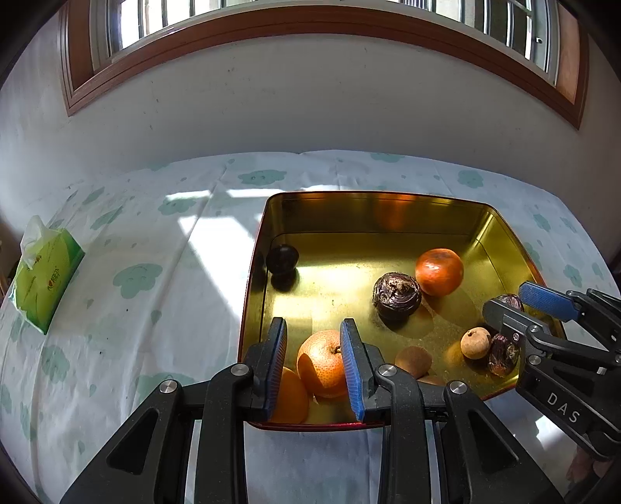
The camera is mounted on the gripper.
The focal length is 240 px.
Are the camera and the point at <130, 244> separated by more than 11 cm? Reply YES or NO.
YES
what is distance of the point at <203, 153> to the camera
48.0 cm
Where along the depth axis is the point at <329, 205>, counting from the camera?
21.2 cm
If I'm looking through this camera, how far away is the point at <204, 331>?
16.8 cm
Looking at this photo, what's the depth of the point at <515, 302>?
14.2 cm
In this photo, does the point at <332, 438> lie less than 7 cm from the point the shot was taken from? Reply YES or NO.
NO
